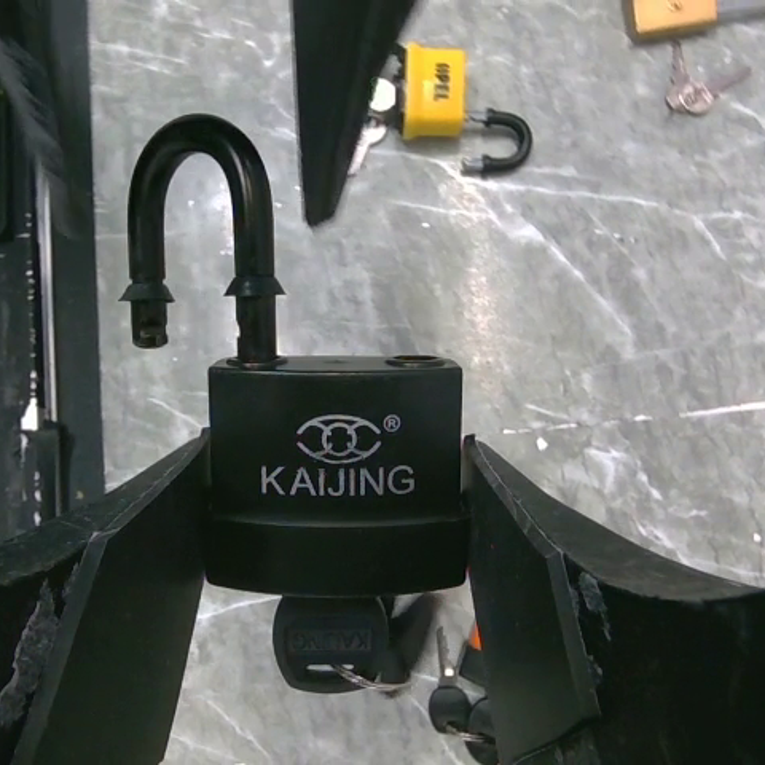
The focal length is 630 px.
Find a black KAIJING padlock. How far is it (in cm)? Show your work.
Pixel: (335, 450)
Endpoints: (225, 121), (372, 596)
Span in the image = √((372 - 225)² + (596 - 121)²) = 497 px
Actual span ≈ 10.4 cm
Depth = focal length · actual span / span in the image = 630 · 10.4 / 497 = 13.2 cm
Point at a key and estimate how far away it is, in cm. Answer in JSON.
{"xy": [448, 702], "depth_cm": 33.1}
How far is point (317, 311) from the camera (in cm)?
36.9
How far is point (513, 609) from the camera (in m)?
0.099
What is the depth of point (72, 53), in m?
0.409
